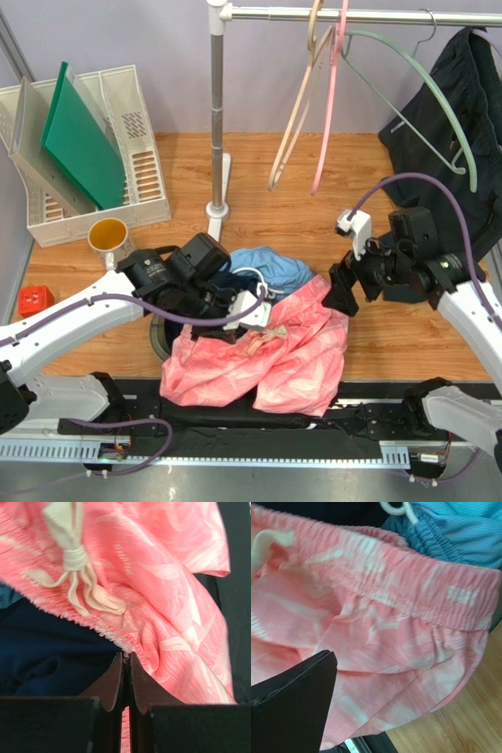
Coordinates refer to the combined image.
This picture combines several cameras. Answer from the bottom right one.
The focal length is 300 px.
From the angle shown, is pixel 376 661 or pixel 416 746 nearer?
pixel 376 661

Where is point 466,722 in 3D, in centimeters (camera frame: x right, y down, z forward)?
(9.4, 10.0, 29.9)

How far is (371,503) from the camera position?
259 millimetres

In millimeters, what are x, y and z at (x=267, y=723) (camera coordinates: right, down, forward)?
(-31, 28, 90)

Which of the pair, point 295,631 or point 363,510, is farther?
point 363,510

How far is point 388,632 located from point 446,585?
0.160 ft

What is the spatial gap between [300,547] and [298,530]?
0.036ft

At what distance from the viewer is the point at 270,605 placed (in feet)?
0.693

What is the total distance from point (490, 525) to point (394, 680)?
0.405 feet

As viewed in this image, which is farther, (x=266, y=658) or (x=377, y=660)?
(x=266, y=658)

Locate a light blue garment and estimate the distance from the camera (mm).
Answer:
[469, 506], 197 mm

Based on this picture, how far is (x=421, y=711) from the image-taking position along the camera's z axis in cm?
21.3

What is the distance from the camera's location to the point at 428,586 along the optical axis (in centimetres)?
17.5

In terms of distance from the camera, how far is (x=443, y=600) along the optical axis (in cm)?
17.8

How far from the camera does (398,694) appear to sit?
0.211 meters

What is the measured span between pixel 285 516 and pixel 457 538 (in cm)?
11.5

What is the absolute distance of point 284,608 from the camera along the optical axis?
21.1 centimetres

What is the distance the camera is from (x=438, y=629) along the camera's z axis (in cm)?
18.8
